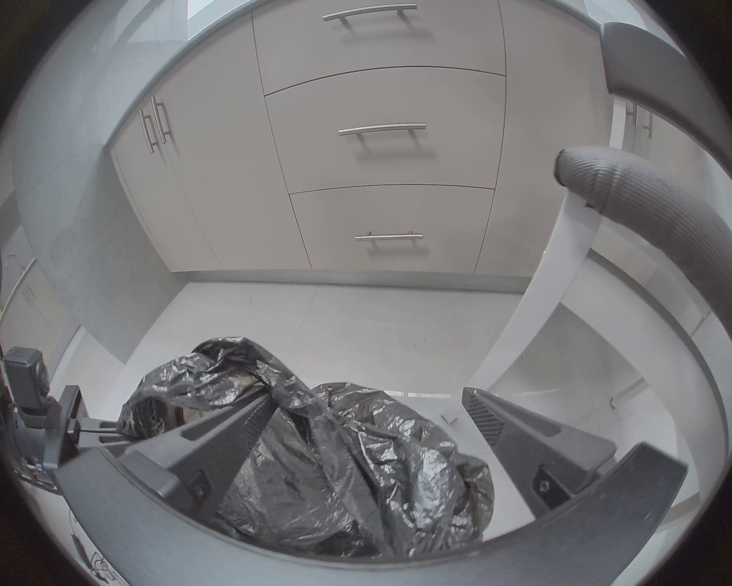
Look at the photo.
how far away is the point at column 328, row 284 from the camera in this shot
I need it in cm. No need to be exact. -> approx. 68 cm
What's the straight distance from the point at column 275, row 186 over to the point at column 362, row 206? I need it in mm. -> approx. 212 mm
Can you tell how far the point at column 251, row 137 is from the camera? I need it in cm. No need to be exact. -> approx. 32 cm
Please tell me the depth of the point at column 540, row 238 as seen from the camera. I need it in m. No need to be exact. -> approx. 0.38 m
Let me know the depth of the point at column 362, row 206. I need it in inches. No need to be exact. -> approx. 16 in
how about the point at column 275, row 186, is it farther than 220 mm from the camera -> yep
